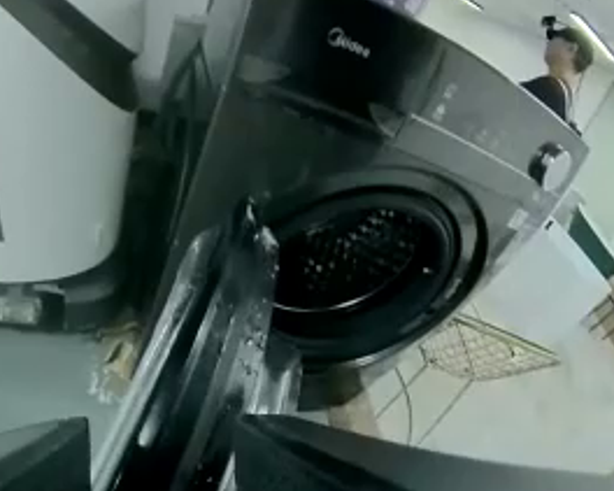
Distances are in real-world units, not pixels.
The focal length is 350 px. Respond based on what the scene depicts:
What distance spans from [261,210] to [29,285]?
0.54 metres

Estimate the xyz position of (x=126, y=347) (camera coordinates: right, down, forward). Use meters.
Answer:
(-0.429, 0.262, 0.767)

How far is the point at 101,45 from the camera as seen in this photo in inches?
15.36

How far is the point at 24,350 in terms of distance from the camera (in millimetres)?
625

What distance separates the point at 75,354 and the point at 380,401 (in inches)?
47.58

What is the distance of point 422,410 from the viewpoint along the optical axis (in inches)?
61.32

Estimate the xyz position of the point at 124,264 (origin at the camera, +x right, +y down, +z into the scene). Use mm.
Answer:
(-404, 43, 716)

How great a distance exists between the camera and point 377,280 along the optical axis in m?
0.71

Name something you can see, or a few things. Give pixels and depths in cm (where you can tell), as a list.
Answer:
- washing machine [405, 154]: 45.1 cm
- door [212, 303]
- drum [370, 254]: 64.9 cm

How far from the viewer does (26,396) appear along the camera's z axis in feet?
1.88

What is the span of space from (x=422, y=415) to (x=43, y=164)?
168.6 centimetres

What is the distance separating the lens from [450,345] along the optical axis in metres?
1.77

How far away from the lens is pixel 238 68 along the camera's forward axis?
1.108 feet

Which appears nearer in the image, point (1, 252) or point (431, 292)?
point (1, 252)

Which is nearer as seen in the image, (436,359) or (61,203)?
(61,203)

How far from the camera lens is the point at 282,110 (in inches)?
14.80

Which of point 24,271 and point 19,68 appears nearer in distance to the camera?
point 19,68
